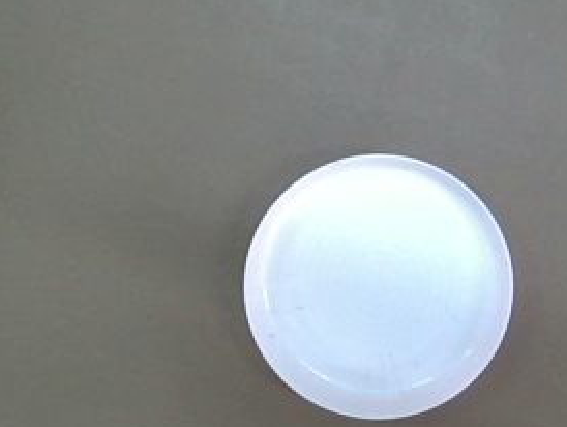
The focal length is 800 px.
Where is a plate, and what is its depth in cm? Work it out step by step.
Position in the image: (375, 264)
Opposite edges: (245, 286), (512, 286)
Apparent size = 512 − 245 = 267 px
True size ≈ 18.4 cm
Depth = focal length × true size ÷ apparent size = 800 × 18.4 ÷ 267 = 55.1 cm
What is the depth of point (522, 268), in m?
0.564
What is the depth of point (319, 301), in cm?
56.4
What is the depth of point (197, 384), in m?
0.576
